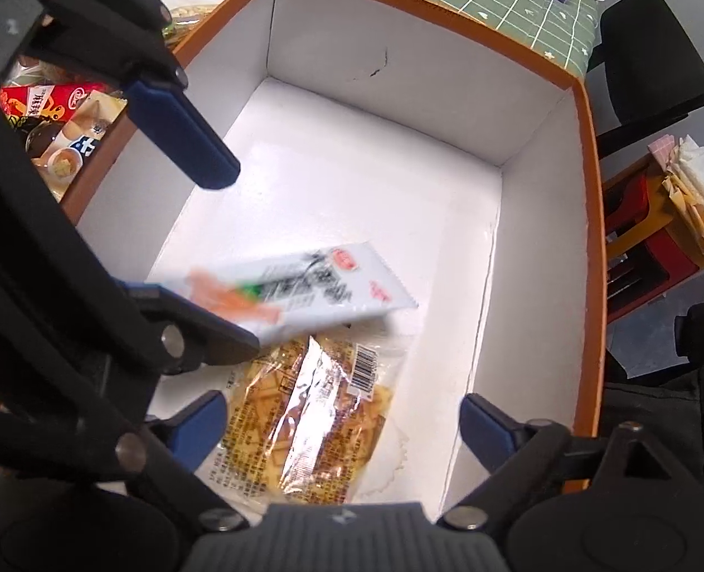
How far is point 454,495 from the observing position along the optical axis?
8.33 inches

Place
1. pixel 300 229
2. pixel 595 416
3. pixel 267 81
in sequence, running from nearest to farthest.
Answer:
pixel 595 416 → pixel 300 229 → pixel 267 81

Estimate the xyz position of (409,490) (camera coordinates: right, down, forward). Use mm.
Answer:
(34, 117, 218)

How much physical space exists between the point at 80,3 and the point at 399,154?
25.5cm

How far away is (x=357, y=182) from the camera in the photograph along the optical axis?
281 millimetres

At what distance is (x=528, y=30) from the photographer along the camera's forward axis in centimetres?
44.1

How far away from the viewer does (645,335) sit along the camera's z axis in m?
1.23

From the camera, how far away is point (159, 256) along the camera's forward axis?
0.755 ft

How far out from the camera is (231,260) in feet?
0.79

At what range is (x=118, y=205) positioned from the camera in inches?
6.18

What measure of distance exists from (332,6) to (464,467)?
11.51 inches

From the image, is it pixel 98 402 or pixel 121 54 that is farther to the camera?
pixel 121 54

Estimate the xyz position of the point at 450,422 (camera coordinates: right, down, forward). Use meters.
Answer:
(0.059, 0.082, 0.237)

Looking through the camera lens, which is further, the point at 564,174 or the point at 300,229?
the point at 300,229

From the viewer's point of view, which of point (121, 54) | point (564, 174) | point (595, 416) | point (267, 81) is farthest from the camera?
point (267, 81)

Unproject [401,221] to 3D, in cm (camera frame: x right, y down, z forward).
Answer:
(3.3, -4.3, 27.8)

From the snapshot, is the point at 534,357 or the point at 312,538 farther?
the point at 534,357

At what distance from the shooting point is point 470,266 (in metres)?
0.28

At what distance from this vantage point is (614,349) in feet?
3.87

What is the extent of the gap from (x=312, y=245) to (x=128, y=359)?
0.645 ft

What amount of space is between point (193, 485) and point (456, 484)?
19.4 centimetres

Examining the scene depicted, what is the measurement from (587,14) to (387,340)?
722 mm

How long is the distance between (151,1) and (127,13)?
1.1cm
